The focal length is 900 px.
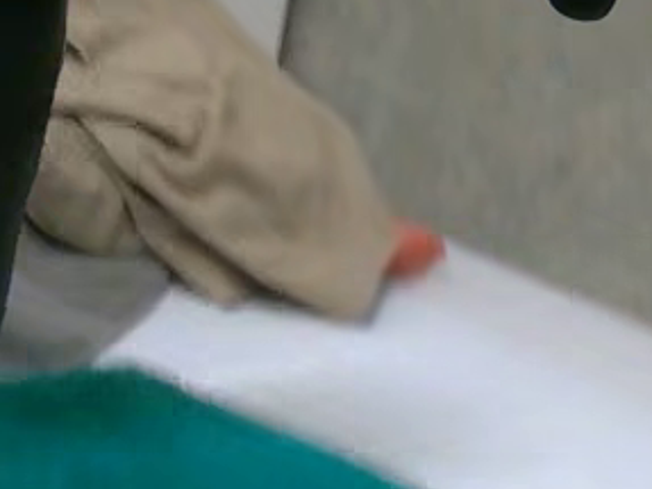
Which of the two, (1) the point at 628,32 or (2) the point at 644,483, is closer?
(2) the point at 644,483

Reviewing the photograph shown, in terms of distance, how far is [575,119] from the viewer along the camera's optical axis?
0.74 metres

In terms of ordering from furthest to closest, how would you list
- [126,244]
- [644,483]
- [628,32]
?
[628,32] > [126,244] > [644,483]

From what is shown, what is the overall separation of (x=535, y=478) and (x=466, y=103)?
487 mm

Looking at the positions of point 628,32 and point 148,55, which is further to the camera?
point 628,32

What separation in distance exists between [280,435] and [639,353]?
42.1cm

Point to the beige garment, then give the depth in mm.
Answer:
[189,153], 537 mm

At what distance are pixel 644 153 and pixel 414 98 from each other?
0.25 m

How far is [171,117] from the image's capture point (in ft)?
1.78

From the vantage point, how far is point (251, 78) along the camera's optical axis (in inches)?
24.05

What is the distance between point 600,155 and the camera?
728 millimetres

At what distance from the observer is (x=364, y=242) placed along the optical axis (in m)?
0.59

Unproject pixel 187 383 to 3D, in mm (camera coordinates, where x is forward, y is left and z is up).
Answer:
(438, 66, -67)

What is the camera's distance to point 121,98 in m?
0.54

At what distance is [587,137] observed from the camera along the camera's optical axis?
28.99 inches

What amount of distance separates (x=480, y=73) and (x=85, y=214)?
42.0 cm

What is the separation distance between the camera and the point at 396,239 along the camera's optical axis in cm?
62.5

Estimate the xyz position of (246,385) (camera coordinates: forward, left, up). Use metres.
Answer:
(0.447, 0.039, -0.070)
